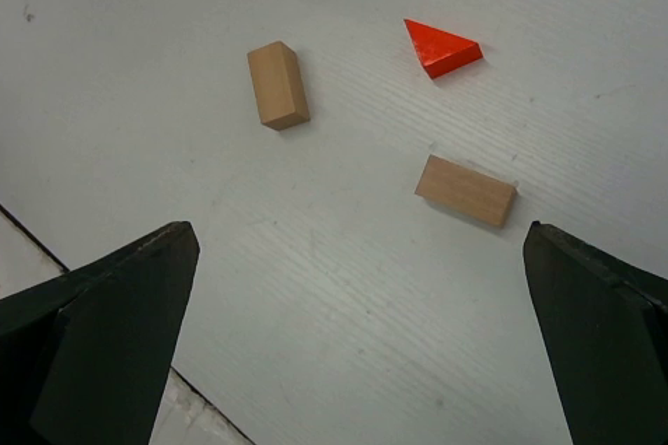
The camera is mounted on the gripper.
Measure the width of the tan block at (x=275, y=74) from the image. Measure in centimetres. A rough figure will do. approx. 3 centimetres
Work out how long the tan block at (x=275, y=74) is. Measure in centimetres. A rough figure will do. approx. 5 centimetres
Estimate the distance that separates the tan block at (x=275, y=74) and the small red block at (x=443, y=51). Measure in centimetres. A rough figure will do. approx. 11 centimetres
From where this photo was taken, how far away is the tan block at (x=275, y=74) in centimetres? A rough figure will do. approx. 35 centimetres
